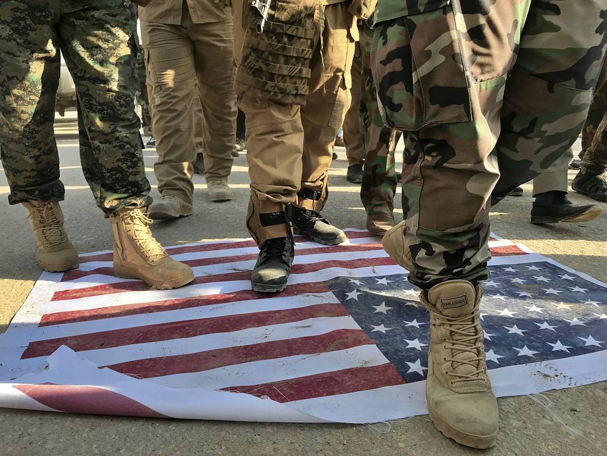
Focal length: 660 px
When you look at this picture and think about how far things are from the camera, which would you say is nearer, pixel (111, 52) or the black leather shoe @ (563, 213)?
pixel (111, 52)
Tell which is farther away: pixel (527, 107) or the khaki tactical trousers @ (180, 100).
the khaki tactical trousers @ (180, 100)
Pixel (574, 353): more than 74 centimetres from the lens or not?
yep
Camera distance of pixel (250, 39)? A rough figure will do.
approx. 174 centimetres
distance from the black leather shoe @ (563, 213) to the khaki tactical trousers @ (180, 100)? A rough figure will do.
approx. 144 centimetres
